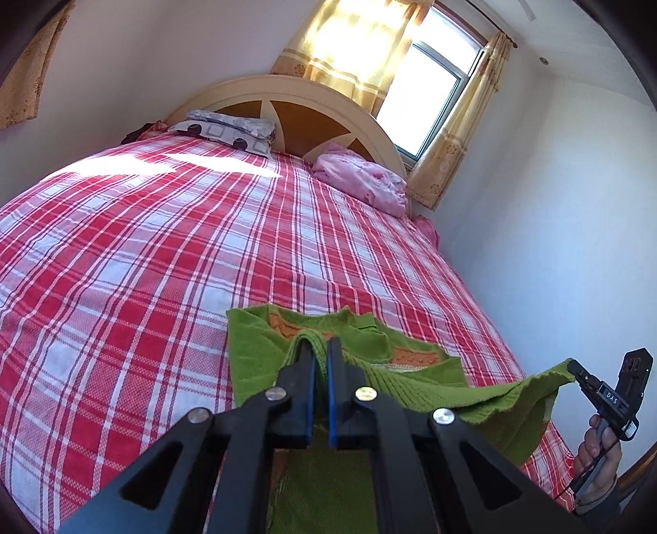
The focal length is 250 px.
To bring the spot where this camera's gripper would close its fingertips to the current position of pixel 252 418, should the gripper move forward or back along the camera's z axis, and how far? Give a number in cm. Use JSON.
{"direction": "back", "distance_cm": 6.6}

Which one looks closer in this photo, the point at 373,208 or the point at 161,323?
the point at 161,323

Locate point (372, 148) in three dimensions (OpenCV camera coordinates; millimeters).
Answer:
(350, -896, 1522)

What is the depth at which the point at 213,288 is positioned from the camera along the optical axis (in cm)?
33.8

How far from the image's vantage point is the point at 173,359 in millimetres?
231

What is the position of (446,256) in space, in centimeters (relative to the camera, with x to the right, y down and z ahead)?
(121.9, -22.7, 223.1)

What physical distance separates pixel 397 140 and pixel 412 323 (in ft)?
5.508

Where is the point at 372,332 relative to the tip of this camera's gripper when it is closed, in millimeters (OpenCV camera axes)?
(82, 47, 254)

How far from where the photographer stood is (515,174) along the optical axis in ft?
4.972

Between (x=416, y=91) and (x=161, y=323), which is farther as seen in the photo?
(x=416, y=91)

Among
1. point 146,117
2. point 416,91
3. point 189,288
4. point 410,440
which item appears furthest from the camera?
point 416,91

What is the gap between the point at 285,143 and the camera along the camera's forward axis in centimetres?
146.8

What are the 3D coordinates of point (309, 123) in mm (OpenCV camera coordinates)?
(-74, -1014, 1402)

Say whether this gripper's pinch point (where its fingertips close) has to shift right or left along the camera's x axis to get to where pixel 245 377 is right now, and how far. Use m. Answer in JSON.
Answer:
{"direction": "left", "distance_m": 0.077}

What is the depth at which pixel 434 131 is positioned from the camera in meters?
1.577

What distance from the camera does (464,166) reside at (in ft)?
5.638

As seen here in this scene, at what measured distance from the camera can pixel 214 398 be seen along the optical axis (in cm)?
22.3

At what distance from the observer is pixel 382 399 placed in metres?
0.075

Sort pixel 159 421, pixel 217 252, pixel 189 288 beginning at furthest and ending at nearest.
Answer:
pixel 217 252
pixel 189 288
pixel 159 421

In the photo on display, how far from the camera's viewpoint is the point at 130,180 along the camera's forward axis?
465mm

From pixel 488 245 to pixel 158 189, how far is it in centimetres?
217.7

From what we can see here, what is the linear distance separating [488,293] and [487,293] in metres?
0.015

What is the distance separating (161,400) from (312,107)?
5.500ft

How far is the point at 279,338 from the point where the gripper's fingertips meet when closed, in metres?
0.164

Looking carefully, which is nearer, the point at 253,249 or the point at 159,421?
the point at 159,421

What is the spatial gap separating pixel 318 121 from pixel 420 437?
1714 millimetres

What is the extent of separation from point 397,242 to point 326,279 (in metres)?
0.570
